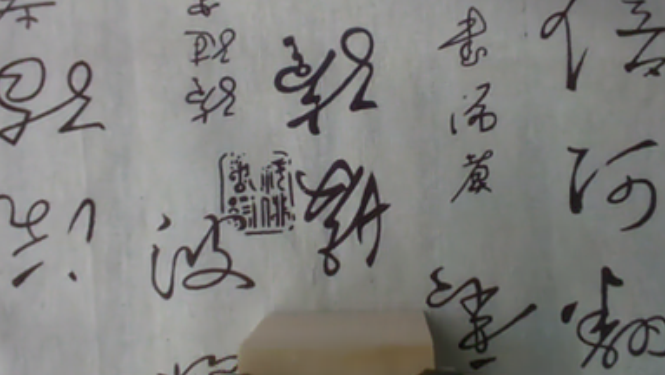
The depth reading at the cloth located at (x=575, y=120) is 29.0 centimetres.
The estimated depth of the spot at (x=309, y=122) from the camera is 29.9 centimetres.
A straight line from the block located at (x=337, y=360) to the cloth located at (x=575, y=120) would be 14.2 centimetres long.
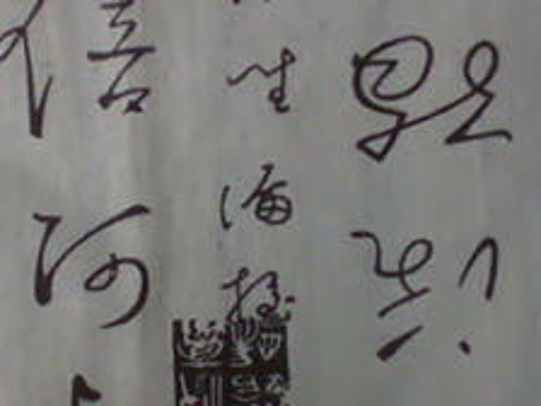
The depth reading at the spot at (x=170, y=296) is 29.4 centimetres.
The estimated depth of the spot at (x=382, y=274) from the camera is 30.4 centimetres.
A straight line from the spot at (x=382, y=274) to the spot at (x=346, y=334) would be 1.9 centimetres long.
